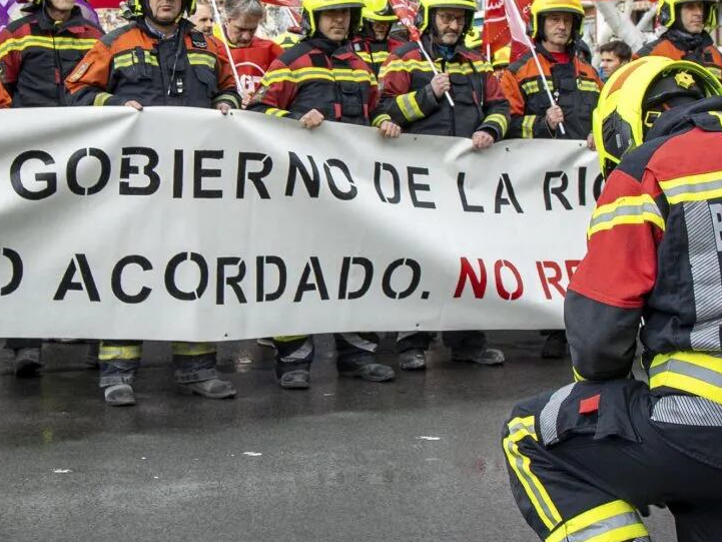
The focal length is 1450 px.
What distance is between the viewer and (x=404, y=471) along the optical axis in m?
6.00

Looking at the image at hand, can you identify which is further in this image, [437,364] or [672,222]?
[437,364]

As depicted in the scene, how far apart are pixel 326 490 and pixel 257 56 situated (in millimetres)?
7146

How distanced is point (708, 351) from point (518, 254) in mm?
5370

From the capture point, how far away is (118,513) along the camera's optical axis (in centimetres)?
522

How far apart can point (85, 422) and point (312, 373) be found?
2.02 meters

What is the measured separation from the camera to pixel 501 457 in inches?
248

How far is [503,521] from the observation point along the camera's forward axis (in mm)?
5223

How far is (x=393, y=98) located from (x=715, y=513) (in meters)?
5.55

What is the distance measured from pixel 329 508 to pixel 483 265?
11.8ft

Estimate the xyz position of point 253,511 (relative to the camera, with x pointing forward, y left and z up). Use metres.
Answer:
(5.30, 0.39, -0.87)

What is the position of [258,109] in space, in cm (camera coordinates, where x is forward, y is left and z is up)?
(891, 63, 100)

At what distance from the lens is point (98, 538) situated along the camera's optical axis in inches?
192

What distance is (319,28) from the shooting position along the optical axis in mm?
8543

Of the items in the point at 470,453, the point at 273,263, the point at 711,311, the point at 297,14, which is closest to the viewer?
the point at 711,311

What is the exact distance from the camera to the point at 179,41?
8.08 m

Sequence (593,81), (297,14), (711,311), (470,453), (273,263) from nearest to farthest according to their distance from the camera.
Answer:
(711,311) < (470,453) < (273,263) < (593,81) < (297,14)

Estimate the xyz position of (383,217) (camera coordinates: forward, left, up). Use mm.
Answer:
(8369, -124, 309)

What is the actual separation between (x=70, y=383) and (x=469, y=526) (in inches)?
140

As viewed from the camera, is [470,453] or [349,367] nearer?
[470,453]

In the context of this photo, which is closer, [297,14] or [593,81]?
[593,81]

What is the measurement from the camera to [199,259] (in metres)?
7.69

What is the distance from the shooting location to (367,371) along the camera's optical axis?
8.38m
